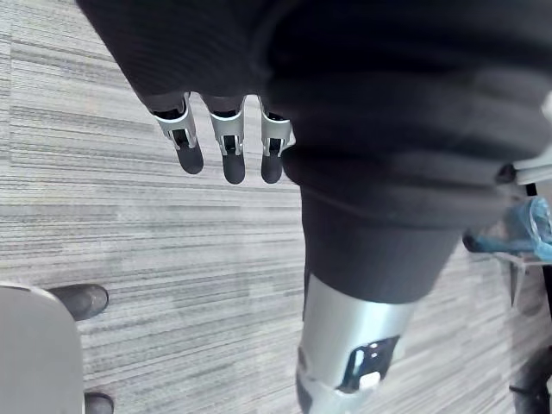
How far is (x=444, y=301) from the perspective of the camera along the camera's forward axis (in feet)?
3.610

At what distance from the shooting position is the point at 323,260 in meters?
0.069

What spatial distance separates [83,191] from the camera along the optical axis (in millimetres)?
506

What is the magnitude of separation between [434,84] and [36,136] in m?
0.656

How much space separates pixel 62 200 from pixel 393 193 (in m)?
0.612

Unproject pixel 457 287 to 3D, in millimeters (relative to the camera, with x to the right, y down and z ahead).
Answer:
(784, 326, 1176)

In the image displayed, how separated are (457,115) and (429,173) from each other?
0.038 ft

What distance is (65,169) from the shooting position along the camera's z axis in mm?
496

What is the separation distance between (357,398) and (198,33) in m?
0.115

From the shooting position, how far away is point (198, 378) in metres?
0.564

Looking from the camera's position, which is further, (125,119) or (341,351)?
(125,119)

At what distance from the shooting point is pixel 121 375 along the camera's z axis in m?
0.498

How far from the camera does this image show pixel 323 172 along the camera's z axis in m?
0.061

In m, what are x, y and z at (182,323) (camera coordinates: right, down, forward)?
(-0.214, 0.233, 0.561)

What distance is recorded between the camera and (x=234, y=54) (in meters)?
0.065

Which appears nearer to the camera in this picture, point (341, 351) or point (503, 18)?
point (503, 18)

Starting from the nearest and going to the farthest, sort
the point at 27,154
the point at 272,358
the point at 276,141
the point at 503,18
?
1. the point at 503,18
2. the point at 276,141
3. the point at 27,154
4. the point at 272,358

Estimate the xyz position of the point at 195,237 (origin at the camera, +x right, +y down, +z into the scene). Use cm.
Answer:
(-19.9, 5.2, 59.7)

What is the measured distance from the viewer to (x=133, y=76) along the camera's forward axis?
79 millimetres

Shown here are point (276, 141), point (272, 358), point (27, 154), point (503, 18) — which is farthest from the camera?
point (272, 358)

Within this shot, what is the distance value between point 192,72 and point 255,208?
0.611m

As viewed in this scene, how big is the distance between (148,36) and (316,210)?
0.059 meters
